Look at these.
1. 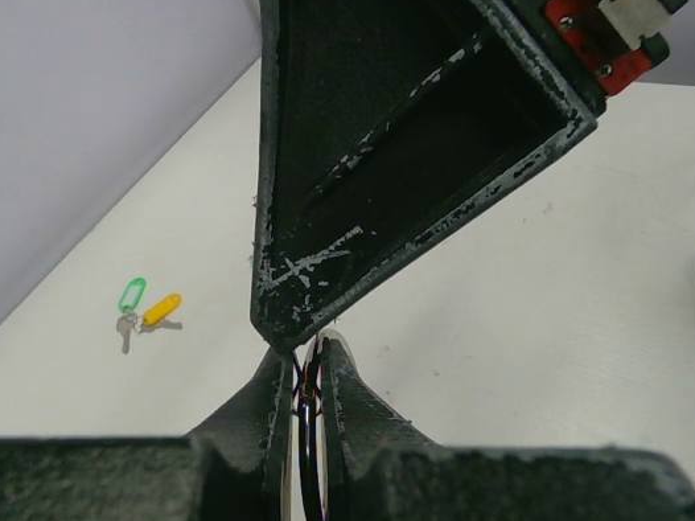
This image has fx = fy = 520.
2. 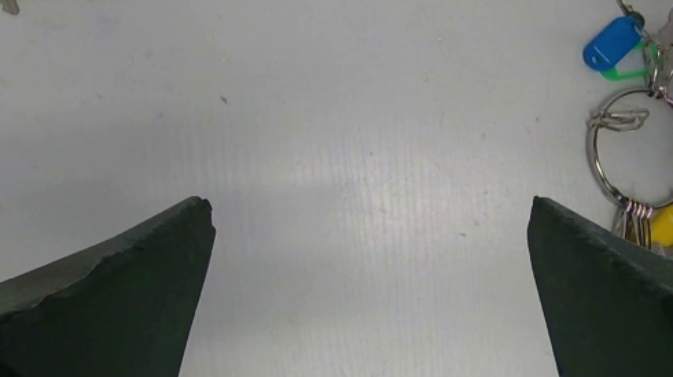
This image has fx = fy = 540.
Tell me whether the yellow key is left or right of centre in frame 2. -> right
